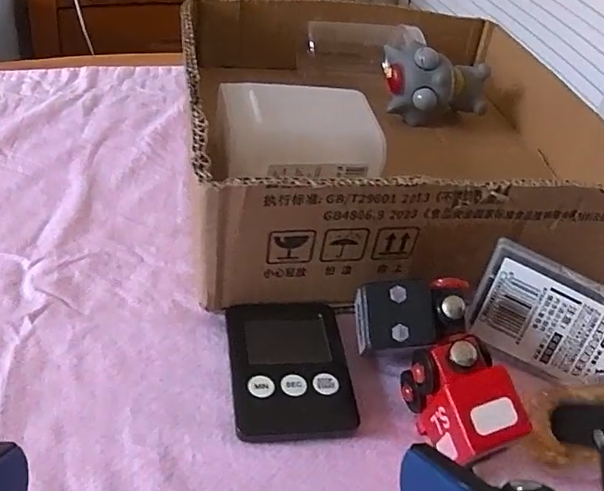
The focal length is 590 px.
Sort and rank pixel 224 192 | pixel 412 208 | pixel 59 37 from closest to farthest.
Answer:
pixel 224 192 → pixel 412 208 → pixel 59 37

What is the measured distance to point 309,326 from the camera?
0.893ft

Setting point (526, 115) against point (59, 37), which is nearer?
point (526, 115)

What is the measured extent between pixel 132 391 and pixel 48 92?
0.913 feet

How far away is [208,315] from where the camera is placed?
27.9 cm

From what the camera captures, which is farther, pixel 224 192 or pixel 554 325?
pixel 554 325

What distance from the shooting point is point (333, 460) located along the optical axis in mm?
233

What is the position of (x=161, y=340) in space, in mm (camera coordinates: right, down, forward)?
(-64, 44, 265)

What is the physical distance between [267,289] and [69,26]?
79.4cm

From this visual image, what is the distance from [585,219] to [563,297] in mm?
46

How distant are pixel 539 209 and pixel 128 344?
204 mm

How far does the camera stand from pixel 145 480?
0.698ft

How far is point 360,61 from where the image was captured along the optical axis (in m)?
0.42

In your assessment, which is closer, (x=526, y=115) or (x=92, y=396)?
(x=92, y=396)

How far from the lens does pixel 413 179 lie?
0.809ft

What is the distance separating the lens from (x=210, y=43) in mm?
433

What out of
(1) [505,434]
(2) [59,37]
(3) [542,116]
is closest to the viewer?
(1) [505,434]

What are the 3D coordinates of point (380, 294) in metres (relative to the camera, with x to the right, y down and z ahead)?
(0.032, 0.020, 0.242)

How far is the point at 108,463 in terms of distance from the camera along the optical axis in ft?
0.71

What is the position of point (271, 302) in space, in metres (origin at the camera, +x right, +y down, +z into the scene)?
(-0.014, 0.027, 0.279)

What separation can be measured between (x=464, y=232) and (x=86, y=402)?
0.610ft

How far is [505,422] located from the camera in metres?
0.20

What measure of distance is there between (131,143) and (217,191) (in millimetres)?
173
